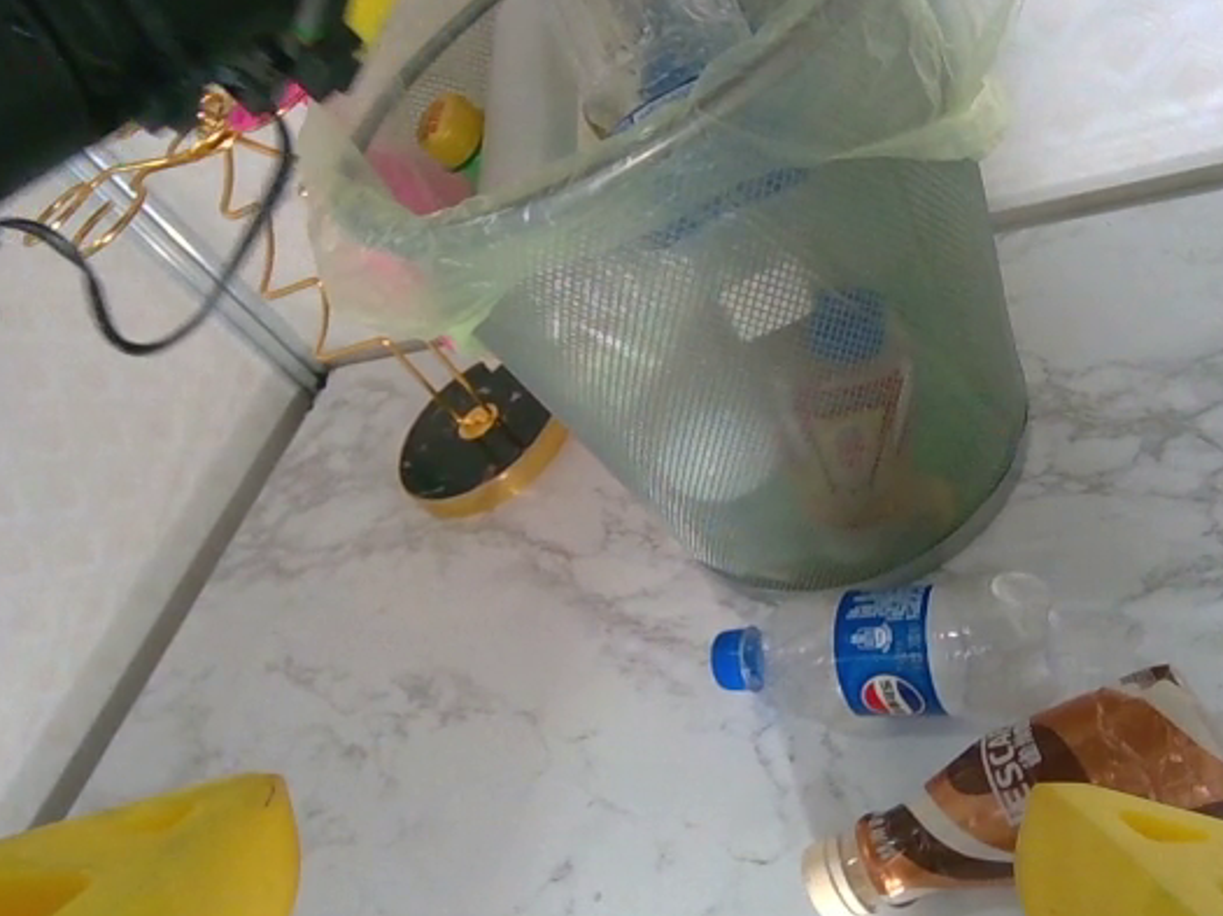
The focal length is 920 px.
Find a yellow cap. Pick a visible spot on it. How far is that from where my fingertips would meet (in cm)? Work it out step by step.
Where the fingertips would meet: pixel (657, 827), depth ≈ 9.3 cm
Yellow cap: pixel (453, 122), depth ≈ 40.8 cm
Ahead = object depth - fingertip depth = 40.8 - 9.3 = 31.5 cm
Right of the fingertips ≈ -8.9 cm
Down from the fingertips ≈ -19.3 cm
Total distance = √(ahead² + right² + down²) = √(31.5² + (-8.9)² + (-19.3)²) = 38.0 cm
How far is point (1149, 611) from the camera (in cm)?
39.9
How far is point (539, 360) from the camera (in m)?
0.360
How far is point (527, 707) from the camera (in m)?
0.537
